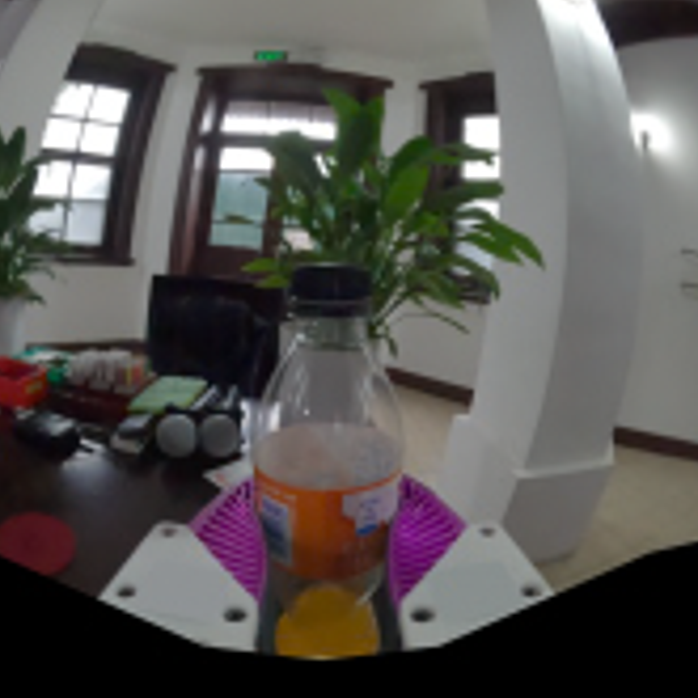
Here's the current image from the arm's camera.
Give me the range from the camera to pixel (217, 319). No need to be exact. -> 94 cm
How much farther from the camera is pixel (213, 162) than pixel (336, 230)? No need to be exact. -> 263 cm
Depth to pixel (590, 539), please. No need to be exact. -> 126 cm
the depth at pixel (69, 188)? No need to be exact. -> 244 cm
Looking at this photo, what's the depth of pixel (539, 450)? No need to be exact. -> 102 cm
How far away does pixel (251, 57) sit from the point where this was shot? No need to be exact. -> 275 cm
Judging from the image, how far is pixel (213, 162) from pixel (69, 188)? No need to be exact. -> 150 cm
